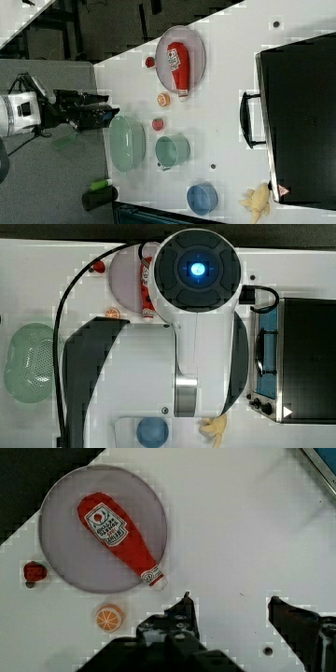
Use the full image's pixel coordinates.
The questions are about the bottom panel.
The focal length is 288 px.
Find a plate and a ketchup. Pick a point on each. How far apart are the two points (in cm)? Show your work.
Plate: pixel (63, 564), depth ≈ 55.1 cm
Ketchup: pixel (121, 539), depth ≈ 50.8 cm
Difference across the image ≈ 12.6 cm
Depth difference = 55.1 - 50.8 = 4.3 cm
Total distance = sqrt(difference across the image^2 + depth difference^2) = sqrt(12.6^2 + 4.3^2) = 13.3 cm
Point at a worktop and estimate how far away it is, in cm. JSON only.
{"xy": [236, 527], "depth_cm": 55.4}
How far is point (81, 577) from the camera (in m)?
0.552
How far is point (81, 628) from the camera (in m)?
0.555
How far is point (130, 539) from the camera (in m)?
0.509
